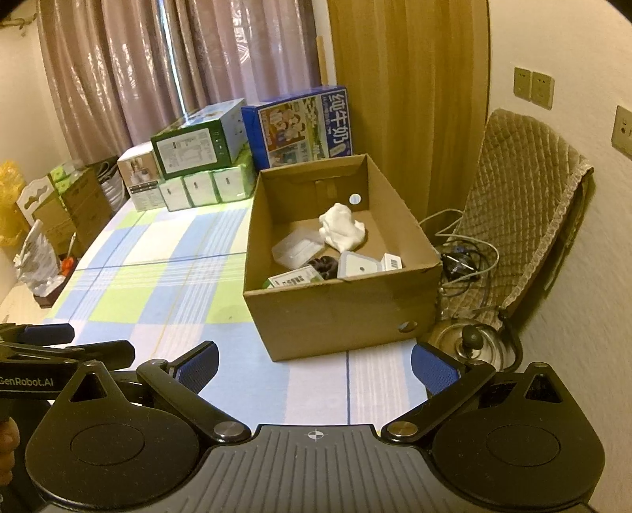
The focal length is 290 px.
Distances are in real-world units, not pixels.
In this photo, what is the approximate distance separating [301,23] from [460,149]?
3.526 ft

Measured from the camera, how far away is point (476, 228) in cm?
85.3

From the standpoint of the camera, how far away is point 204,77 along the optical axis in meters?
1.320

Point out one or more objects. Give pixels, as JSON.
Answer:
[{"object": "barcode", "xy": [392, 261]}]

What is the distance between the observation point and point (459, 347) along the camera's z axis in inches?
19.58

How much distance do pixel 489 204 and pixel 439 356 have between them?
2.808ft

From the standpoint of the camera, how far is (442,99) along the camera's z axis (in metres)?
0.749

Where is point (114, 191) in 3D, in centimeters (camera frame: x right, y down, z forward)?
(-122.7, -50.5, 147.5)

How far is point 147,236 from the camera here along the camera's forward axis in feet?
2.225

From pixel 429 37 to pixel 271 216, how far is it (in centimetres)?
71.0

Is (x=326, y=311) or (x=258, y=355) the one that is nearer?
(x=326, y=311)

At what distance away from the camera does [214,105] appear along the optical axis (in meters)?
0.752

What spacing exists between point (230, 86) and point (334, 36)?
997 mm

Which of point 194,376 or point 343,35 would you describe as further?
point 343,35

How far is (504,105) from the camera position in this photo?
0.657 meters

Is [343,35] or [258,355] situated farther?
[343,35]

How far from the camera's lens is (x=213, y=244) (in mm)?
611

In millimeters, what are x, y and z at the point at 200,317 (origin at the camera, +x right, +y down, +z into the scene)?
(-187, 72, 462)
